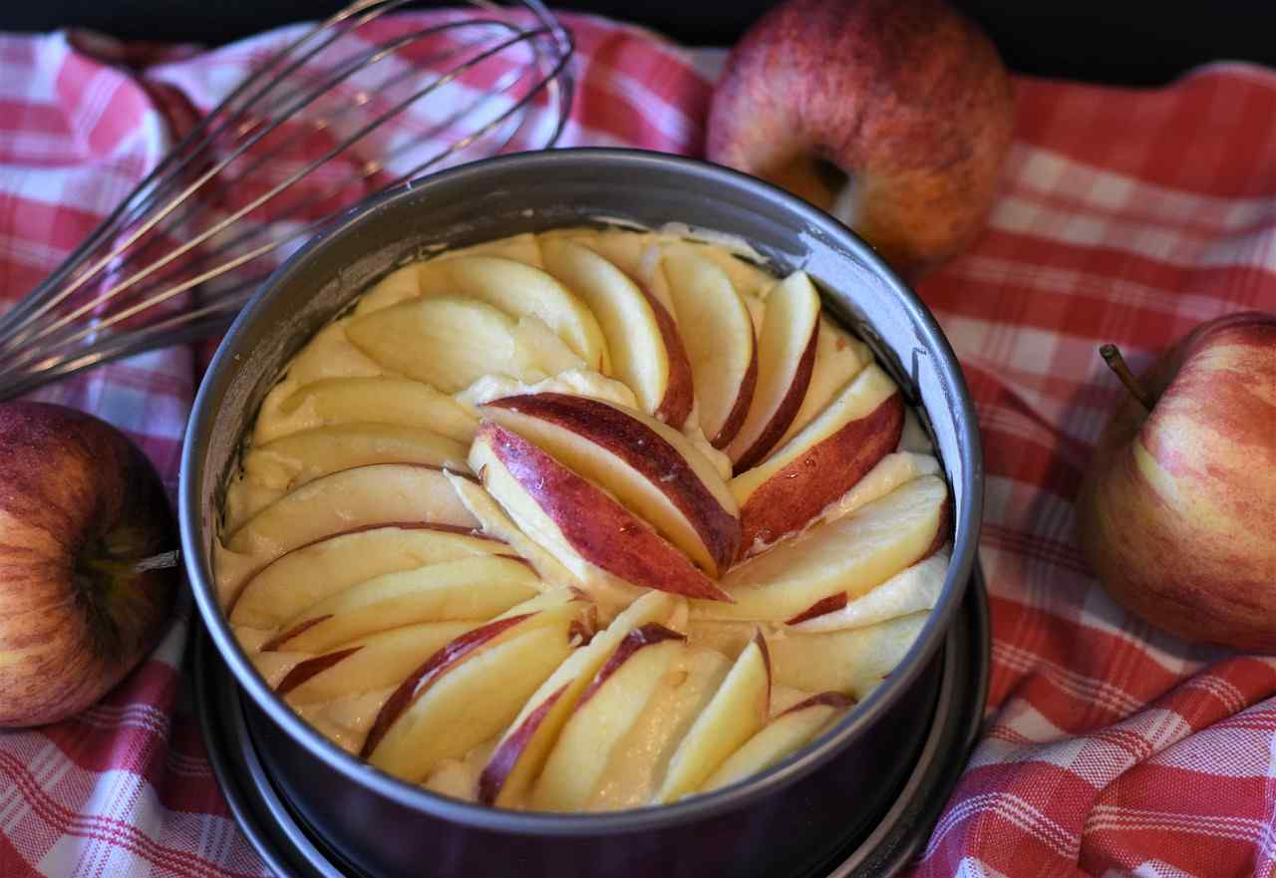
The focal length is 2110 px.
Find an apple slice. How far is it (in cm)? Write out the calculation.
Pixel: (411, 601)
Edges: (263, 647), (533, 573)
Apparent span = sqrt((533 - 263)**2 + (647 - 573)**2) = 280 px
True span ~ 6.8 cm
Depth = focal length * true span / apparent span = 2110 * 6.8 / 280 = 51.2 cm
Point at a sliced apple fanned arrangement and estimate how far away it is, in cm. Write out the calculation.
Pixel: (582, 524)
Edges: (214, 550), (944, 499)
Apparent span = sqrt((944 - 214)**2 + (550 - 499)**2) = 732 px
True span ~ 18.2 cm
Depth = focal length * true span / apparent span = 2110 * 18.2 / 732 = 52.5 cm
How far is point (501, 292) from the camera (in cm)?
57.7
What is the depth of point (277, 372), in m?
0.570
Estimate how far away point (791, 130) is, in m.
0.619
